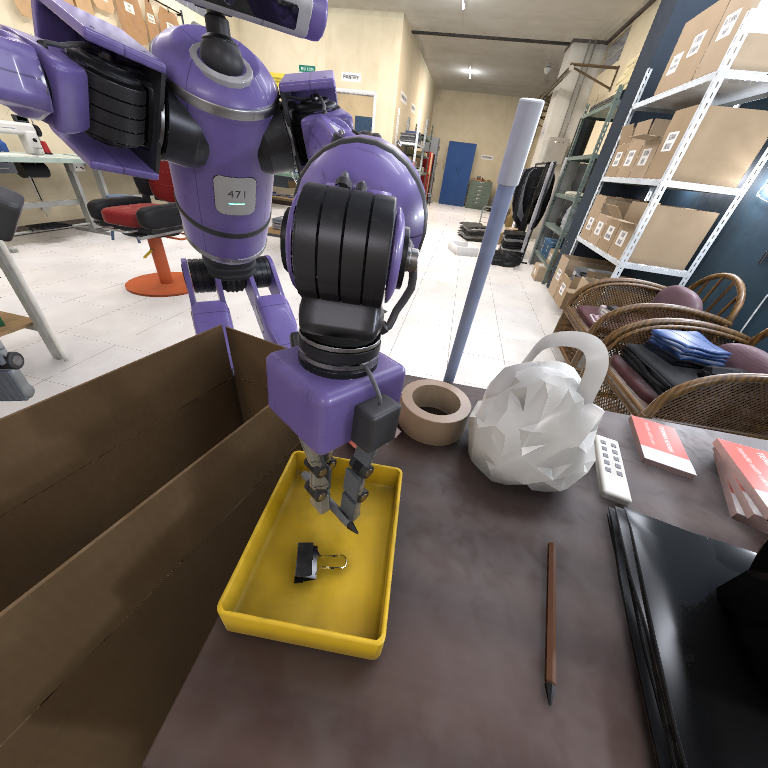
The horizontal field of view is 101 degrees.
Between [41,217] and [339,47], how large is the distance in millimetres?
5475

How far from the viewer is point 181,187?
0.714 metres

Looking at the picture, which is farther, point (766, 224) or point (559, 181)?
point (559, 181)

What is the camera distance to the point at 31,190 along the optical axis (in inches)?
136.27

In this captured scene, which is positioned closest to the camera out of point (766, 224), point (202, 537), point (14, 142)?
point (202, 537)

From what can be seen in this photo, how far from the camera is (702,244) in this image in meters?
2.346

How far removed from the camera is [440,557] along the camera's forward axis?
13.72 inches

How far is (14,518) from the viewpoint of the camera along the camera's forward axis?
1.426 ft

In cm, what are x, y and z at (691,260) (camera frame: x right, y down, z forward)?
(235.3, -94.5, 241.9)

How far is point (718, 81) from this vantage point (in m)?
1.745

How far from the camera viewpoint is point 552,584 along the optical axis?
1.080 ft

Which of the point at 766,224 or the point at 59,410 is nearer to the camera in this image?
the point at 59,410

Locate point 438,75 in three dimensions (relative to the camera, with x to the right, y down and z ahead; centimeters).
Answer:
(146.8, -831.2, 851.7)

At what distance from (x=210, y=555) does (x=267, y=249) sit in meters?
4.272

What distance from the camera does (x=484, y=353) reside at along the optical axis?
234.1 centimetres

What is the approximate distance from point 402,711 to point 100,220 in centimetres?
327.3

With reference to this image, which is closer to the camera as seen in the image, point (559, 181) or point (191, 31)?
point (191, 31)

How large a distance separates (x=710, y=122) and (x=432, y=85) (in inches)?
405.33

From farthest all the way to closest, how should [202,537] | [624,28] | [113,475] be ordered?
[624,28]
[113,475]
[202,537]

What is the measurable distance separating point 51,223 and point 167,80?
14.712 ft

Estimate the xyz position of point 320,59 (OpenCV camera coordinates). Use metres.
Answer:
(-1.149, -5.874, 5.722)

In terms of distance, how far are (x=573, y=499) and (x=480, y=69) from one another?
10.686m

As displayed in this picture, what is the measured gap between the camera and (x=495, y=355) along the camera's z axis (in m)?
2.334
